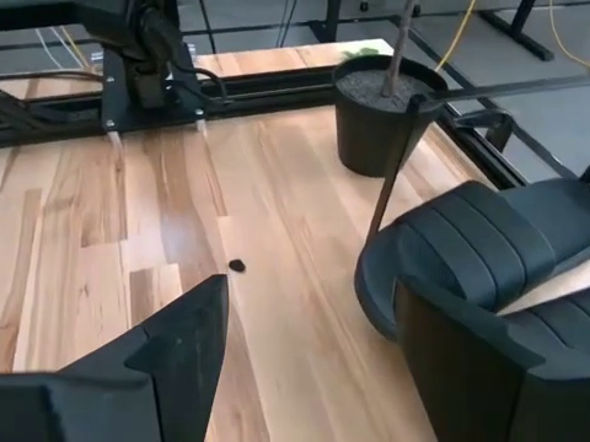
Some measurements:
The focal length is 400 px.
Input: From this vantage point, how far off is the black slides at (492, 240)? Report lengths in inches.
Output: 10.5 inches
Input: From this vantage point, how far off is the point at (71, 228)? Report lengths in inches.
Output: 14.9 inches
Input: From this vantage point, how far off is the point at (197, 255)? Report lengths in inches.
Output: 14.5 inches
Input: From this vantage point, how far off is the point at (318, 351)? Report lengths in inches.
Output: 12.3 inches
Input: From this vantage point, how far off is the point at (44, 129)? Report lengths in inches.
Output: 17.8 inches
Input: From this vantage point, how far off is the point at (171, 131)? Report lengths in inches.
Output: 19.4 inches
